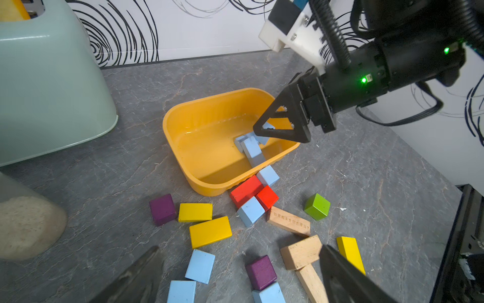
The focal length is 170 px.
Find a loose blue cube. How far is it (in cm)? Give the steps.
Location: (200, 266)
Edge pixels: (189, 263), (212, 270)
Span in the image = √((212 - 189)² + (270 - 263)²) = 24 px
True span ≈ 3.0 cm
Distance from the camera = focal length · true span / span in the image = 170 · 3.0 / 24 = 21.2 cm
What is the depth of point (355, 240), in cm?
30.4
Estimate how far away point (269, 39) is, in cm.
20.1
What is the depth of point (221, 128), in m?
0.37
